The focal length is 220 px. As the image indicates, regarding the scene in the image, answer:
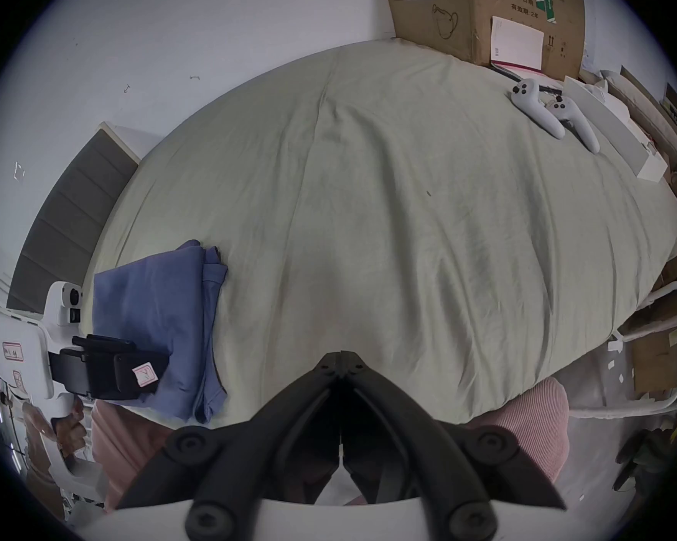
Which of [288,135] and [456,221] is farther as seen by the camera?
[288,135]

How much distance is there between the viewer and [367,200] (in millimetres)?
188

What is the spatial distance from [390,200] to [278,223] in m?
0.11

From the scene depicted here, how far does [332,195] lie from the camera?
20.2cm

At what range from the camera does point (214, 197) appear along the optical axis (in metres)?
0.27

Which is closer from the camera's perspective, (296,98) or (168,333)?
(168,333)

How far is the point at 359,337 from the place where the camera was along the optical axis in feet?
0.47

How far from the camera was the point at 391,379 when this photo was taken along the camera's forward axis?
128 millimetres

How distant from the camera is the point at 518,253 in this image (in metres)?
0.13

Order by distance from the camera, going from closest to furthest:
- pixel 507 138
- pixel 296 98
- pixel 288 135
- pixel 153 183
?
pixel 507 138
pixel 288 135
pixel 296 98
pixel 153 183

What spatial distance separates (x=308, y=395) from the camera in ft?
0.22

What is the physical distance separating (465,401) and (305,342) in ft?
0.39

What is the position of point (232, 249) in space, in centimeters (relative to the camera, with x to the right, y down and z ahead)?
(-11.1, -2.2, 21.1)

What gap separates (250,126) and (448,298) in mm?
451

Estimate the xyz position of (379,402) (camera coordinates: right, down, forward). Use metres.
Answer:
(0.014, 0.043, 0.063)

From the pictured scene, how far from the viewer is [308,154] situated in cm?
24.2

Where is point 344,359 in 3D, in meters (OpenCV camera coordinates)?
(0.003, 0.041, 0.095)

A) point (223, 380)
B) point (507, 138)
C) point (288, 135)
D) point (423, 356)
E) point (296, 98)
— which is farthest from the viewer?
point (296, 98)

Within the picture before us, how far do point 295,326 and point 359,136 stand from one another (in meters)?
0.23

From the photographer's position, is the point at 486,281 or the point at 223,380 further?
the point at 223,380

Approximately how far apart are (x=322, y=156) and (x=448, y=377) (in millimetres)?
250

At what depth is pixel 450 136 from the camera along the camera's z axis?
0.660 feet

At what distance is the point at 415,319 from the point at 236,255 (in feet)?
0.58
